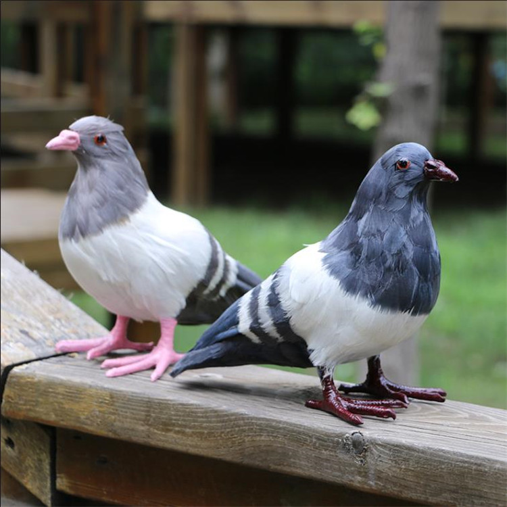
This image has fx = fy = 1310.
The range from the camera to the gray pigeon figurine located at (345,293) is 1.049 m.
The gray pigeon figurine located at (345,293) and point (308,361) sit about 0.079 m from each other.
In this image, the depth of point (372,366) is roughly 1.142 m.
